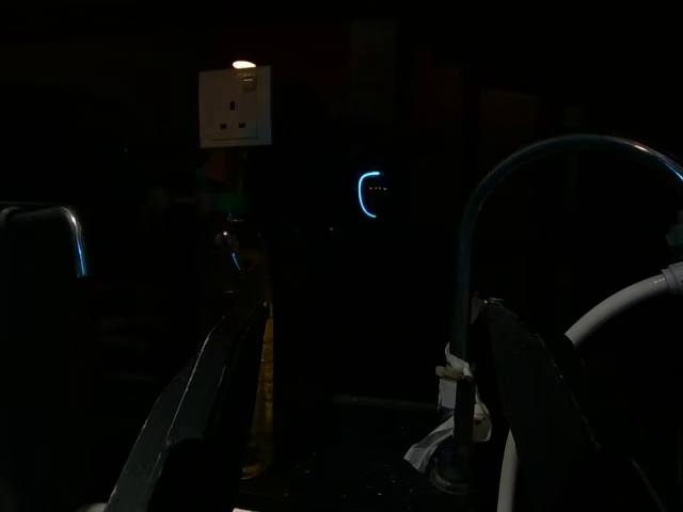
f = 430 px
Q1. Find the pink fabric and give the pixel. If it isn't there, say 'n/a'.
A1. n/a

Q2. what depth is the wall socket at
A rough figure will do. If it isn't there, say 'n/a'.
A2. 0.45 meters

